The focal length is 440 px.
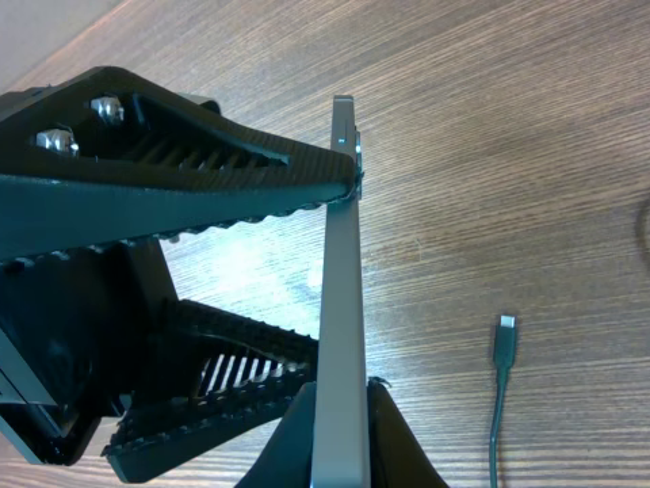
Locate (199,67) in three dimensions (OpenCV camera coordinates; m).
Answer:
(-0.124, -0.176, 0.442)

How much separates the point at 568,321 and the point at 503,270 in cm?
4.7

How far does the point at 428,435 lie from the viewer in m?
0.277

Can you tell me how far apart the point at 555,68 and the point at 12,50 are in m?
0.651

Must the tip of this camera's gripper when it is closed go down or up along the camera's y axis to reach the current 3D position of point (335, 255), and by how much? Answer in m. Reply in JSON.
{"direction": "up", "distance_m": 0.032}

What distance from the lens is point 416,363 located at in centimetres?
28.8

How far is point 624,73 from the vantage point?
0.248 meters

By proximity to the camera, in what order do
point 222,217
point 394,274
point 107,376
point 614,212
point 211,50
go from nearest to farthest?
point 222,217 → point 107,376 → point 614,212 → point 394,274 → point 211,50

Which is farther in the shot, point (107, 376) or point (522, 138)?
point (522, 138)

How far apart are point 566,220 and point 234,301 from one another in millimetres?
259

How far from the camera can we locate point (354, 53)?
1.145 feet

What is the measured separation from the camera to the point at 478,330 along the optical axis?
0.270 m

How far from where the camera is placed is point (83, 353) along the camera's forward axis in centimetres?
12.9

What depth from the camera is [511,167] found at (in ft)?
0.900

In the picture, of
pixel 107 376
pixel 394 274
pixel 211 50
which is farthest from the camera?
pixel 211 50

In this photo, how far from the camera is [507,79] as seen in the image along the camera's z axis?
283mm

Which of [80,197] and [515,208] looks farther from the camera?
[515,208]

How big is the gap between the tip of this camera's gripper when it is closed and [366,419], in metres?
0.026

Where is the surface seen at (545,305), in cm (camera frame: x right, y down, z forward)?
(13.0, 3.6, 25.3)

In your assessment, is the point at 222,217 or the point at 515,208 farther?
the point at 515,208

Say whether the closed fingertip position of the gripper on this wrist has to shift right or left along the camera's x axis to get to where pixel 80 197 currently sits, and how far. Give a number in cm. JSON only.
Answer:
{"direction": "left", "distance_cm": 5.1}

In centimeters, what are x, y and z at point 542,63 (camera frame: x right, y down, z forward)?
(13.9, -11.6, 27.3)

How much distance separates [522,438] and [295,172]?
23.1 cm

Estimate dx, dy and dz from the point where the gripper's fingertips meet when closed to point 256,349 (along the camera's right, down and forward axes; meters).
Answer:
(-0.028, 0.003, 0.063)

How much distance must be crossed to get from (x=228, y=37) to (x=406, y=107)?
0.213m

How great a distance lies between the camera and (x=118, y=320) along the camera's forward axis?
15.0 centimetres

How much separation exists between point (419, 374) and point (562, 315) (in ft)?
0.315
